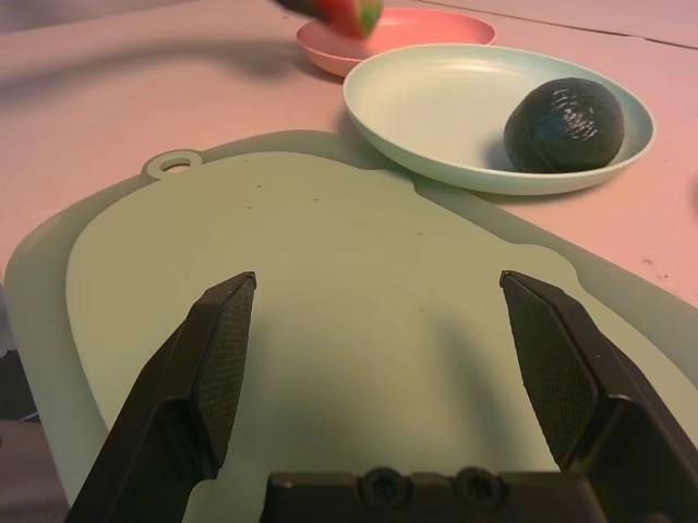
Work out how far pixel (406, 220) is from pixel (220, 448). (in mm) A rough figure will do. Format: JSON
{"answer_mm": 150}
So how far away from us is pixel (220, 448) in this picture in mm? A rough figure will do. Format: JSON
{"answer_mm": 89}
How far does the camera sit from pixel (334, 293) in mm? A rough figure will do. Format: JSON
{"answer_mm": 180}
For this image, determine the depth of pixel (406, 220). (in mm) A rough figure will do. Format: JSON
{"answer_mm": 215}
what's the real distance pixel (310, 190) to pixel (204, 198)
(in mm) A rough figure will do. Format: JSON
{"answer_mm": 57}
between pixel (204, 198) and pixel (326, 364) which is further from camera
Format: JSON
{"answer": "pixel (204, 198)"}
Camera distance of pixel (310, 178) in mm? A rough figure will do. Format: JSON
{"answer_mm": 244}
